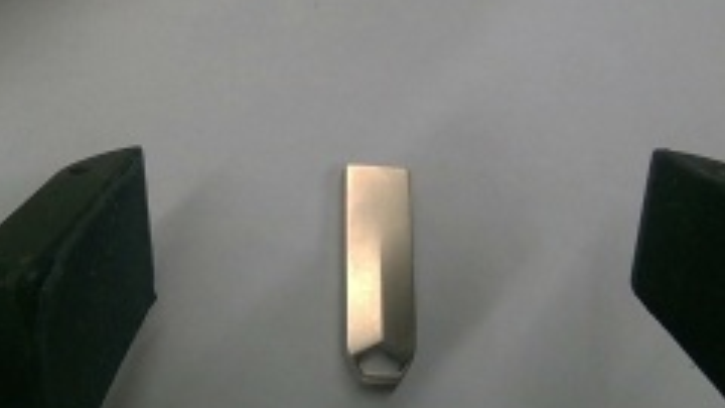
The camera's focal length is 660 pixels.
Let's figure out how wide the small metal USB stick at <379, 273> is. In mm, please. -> 12 mm
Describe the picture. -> A small shiny metal stick with a loop at one end lies on a plain grey surface between two dark gripper fingers.
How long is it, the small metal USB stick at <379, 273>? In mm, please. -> 39 mm
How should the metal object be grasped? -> Gently, by its long sides.
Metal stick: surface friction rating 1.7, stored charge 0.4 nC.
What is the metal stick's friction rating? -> The metal stick's friction rating is 1.7.
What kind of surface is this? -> It is a plain, smooth grey surface.
